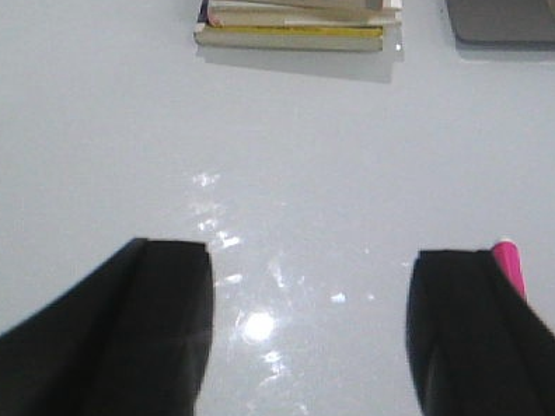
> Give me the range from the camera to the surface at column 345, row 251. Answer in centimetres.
42.2 centimetres
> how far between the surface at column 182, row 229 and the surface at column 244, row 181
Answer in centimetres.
5.4 centimetres
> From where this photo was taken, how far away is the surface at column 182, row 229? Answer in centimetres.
43.7 centimetres
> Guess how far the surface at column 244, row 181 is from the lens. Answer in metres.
0.461 metres
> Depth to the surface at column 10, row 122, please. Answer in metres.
0.503 metres
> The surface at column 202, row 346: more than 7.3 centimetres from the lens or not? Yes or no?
Yes
